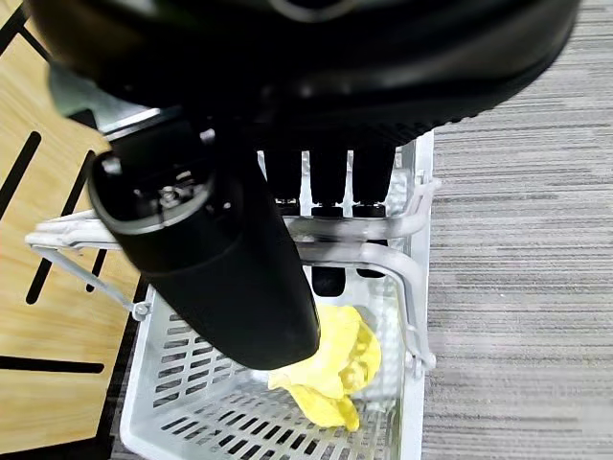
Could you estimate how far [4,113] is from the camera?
0.39m

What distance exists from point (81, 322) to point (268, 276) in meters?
0.58

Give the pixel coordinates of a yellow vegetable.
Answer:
(331, 370)

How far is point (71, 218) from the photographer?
0.542ft

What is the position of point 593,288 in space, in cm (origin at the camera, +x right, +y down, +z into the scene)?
(58.8, 10.1, 58.4)

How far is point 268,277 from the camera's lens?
69mm

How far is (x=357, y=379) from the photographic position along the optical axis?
350 millimetres

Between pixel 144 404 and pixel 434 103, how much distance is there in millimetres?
355

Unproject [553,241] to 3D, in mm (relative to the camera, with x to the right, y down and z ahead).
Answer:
(548, 6, 638)

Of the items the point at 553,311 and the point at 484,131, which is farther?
the point at 484,131

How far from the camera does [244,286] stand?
0.07 m

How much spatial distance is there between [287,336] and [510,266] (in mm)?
703

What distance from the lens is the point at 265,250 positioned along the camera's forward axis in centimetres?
6.6

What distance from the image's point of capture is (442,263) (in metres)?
0.65

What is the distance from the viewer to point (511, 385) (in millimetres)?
529

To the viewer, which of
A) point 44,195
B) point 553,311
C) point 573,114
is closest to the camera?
point 44,195

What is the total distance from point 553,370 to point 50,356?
0.85 metres

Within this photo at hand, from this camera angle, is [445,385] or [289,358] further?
[445,385]
